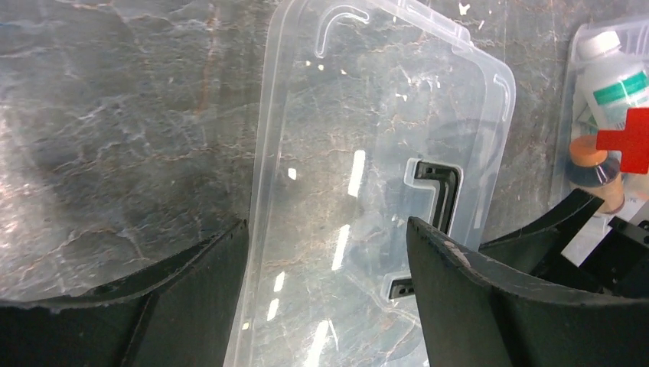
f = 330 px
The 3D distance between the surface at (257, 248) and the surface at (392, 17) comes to 14 centimeters.
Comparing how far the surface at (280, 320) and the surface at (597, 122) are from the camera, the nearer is the surface at (280, 320).
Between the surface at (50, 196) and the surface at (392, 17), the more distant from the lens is the surface at (392, 17).
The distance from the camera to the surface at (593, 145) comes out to 33 centimeters.
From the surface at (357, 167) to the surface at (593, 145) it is 29 centimeters.
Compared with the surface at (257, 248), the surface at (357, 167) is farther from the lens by 3 centimeters.
